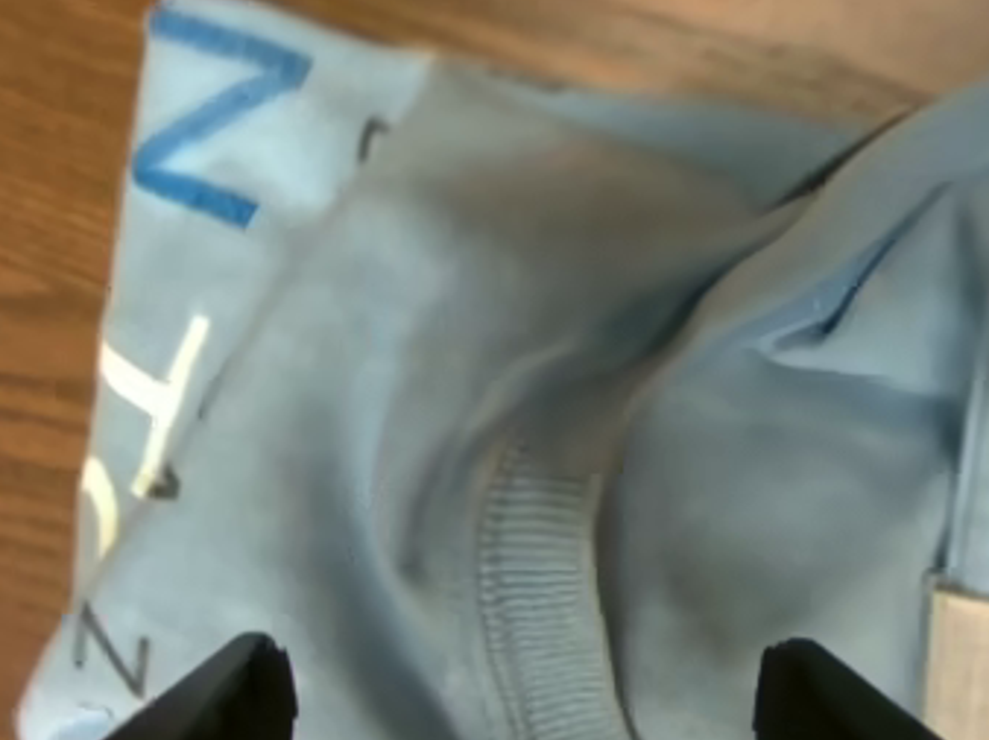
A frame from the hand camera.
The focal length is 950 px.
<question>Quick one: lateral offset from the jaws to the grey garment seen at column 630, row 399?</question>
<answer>right 1.9 centimeters</answer>
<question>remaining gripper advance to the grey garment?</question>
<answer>7.7 centimeters</answer>
